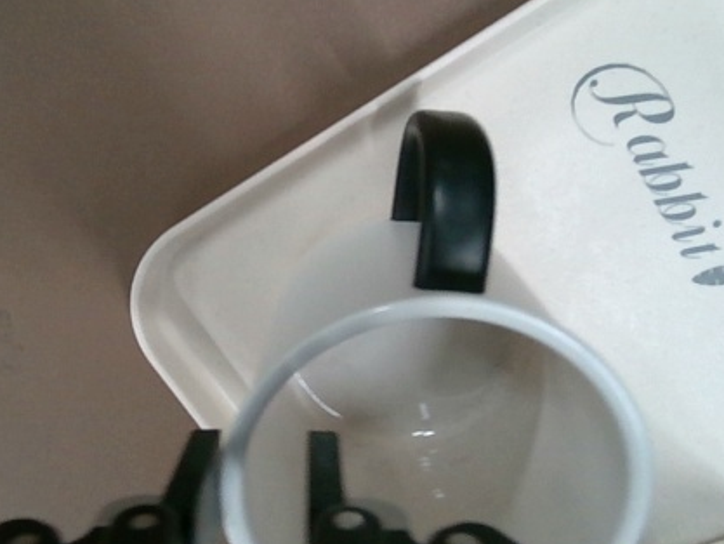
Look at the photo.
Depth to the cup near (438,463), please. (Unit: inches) Approx. 8.2 inches.
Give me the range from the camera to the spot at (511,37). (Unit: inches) Approx. 7.8 inches.
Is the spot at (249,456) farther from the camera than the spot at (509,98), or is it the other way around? The spot at (509,98).
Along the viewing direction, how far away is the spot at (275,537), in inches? Approx. 6.1 inches.
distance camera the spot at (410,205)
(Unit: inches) Approx. 7.0 inches.
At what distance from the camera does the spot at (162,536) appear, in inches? Approx. 4.5 inches.
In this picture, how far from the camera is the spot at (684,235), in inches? Approx. 8.8 inches.
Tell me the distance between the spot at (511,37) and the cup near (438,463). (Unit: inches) Approx. 5.1 inches.
